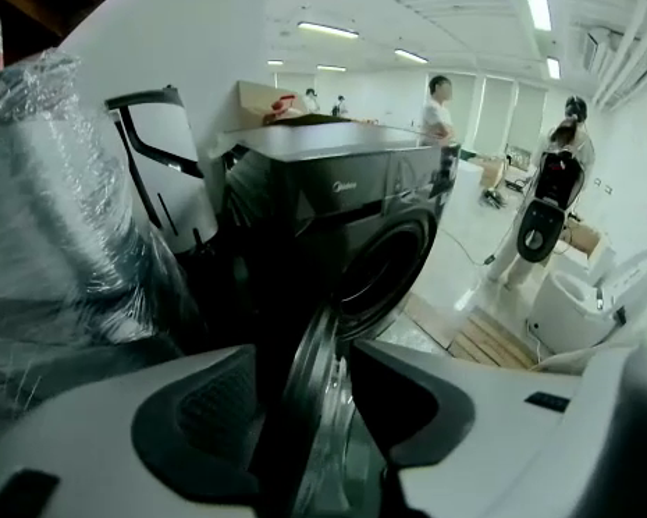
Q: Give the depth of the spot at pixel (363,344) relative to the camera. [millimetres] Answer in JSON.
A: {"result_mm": 92}
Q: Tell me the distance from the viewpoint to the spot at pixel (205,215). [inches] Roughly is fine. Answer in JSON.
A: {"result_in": 40}
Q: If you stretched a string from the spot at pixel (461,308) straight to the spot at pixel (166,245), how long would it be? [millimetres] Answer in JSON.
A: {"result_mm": 1827}
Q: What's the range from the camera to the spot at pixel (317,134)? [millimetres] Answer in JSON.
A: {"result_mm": 457}
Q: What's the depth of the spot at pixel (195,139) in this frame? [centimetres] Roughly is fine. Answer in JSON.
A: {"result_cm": 114}
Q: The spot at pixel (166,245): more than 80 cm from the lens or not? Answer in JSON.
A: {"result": false}
